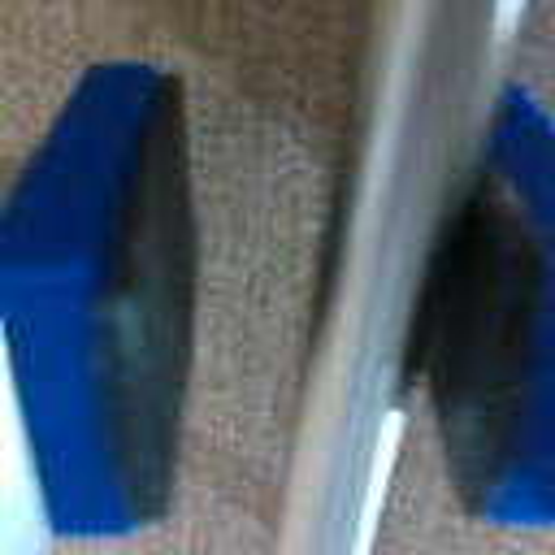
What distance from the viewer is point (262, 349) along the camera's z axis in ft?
0.370

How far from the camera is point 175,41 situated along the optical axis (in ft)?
0.318

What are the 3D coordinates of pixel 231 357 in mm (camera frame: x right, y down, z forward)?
(-10, 13, 114)

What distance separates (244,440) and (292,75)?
60 mm

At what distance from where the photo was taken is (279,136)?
9.9cm

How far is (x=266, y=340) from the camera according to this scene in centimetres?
11.2

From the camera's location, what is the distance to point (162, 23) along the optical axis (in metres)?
0.096

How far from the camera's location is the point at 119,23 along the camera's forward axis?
97 millimetres

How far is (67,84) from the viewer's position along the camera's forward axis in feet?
0.336

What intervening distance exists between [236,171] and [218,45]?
0.056ft

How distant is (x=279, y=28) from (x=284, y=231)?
0.028m

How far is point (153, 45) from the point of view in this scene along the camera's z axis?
98 mm

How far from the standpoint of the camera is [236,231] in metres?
0.106

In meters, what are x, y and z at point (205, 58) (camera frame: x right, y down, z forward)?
(-0.013, -0.029, 0.097)

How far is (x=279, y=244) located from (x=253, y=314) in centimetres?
1.3

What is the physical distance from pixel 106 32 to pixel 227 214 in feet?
0.108

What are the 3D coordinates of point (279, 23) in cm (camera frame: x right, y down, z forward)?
(0.0, -3.3, 9.4)
